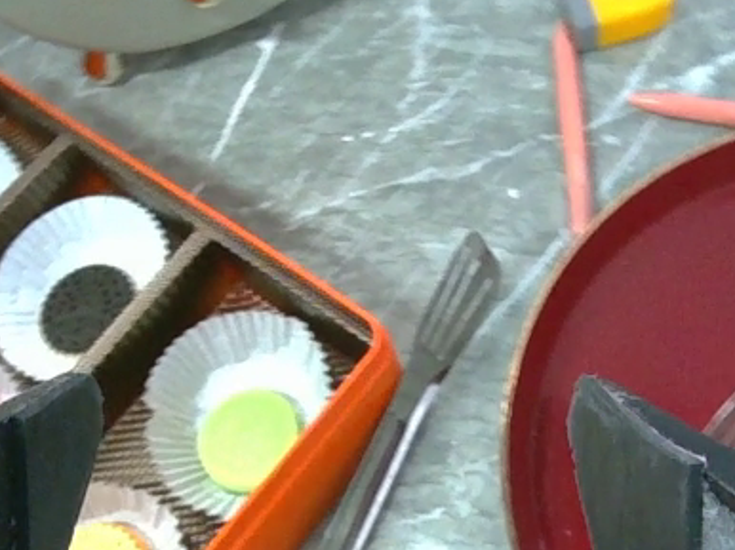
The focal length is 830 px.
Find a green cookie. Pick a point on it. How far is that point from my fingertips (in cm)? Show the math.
Where the fingertips would meet: at (333, 395), depth ≈ 14.9 cm
Green cookie: at (252, 427), depth ≈ 35.4 cm
Ahead = object depth − fingertip depth = 35.4 − 14.9 = 20.5 cm
Right of the fingertips ≈ -4.3 cm
Down from the fingertips ≈ 4.0 cm
Total distance = √(ahead² + right² + down²) = √(20.5² + (-4.3)² + 4.0²) = 21.3 cm
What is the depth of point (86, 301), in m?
0.404
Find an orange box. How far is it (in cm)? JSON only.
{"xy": [223, 271], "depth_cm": 38.4}
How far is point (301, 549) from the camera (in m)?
0.341
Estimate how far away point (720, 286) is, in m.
0.348
